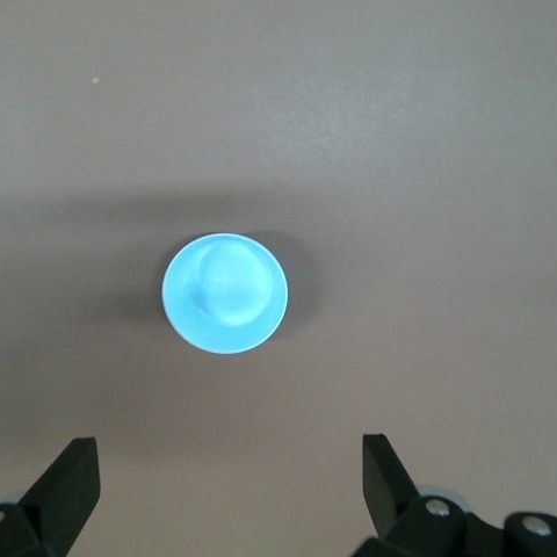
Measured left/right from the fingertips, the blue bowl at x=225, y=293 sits 0.9 inches to the left.
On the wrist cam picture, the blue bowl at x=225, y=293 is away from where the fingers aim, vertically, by 0.4 inches up.
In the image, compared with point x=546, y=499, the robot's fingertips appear higher.
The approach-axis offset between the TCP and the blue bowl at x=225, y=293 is 12.4 inches.
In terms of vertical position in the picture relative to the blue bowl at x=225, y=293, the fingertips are further down.
